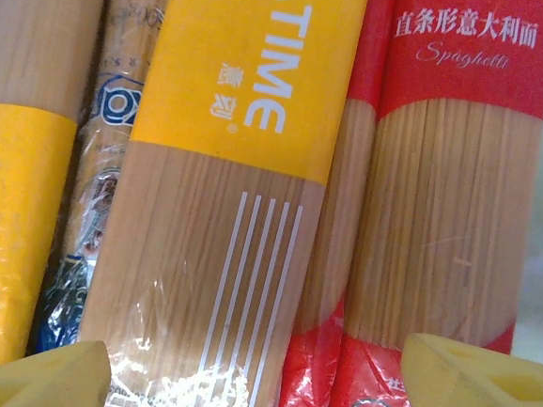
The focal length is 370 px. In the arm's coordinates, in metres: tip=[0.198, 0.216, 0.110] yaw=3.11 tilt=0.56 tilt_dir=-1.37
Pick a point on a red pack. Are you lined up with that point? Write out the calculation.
Red pack: at (453, 174)
Going straight down, the gripper lands at: (273, 320)
Gap right in the image ≈ 0.077 m
Gap up in the image ≈ 0.056 m
Image right, in the arm's axes = (cos(yaw), sin(yaw)) = (cos(3.11), sin(3.11)) = (-1.000, 0.032)
Image up, in the arm's axes = (-sin(yaw), cos(yaw)) = (-0.032, -1.000)
Move = gap right × image right + gap up × image up = 0.077 × (-1.000, 0.032) + 0.056 × (-0.032, -1.000) = (-0.079, -0.054) m
New position = tip + move = (0.198, 0.216) + (-0.079, -0.054) = (0.119, 0.162) m
Length of the move = √((-0.079)² + (-0.054)²) = 0.096 m
Lined up (within 0.02 m)? 0.096 ≥ 0.02, so no
